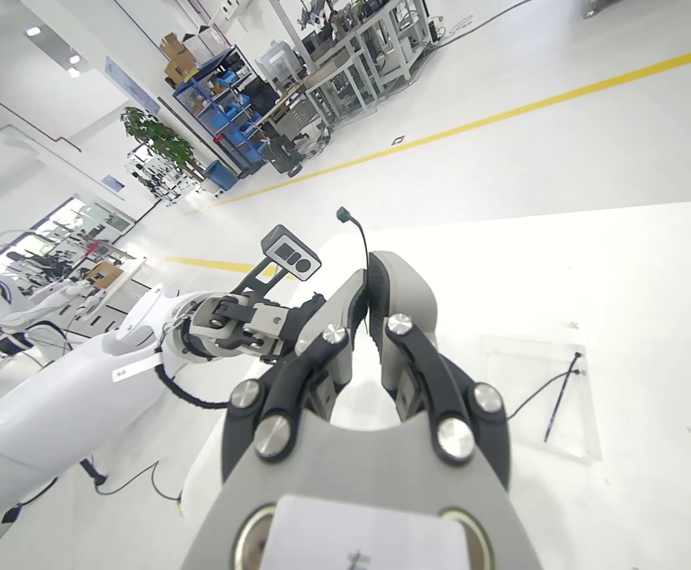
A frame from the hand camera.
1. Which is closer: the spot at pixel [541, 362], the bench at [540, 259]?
The spot at pixel [541, 362], it seems.
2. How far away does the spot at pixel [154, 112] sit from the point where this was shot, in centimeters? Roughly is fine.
Depth: 424 cm.
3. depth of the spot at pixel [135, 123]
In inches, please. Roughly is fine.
About 165 in from the camera.
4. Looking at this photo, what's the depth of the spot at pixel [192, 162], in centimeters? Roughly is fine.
It's roughly 479 cm from the lens.
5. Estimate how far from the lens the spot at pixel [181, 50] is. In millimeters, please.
That's 3781 mm.
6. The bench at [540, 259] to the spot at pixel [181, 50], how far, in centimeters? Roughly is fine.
I get 577 cm.
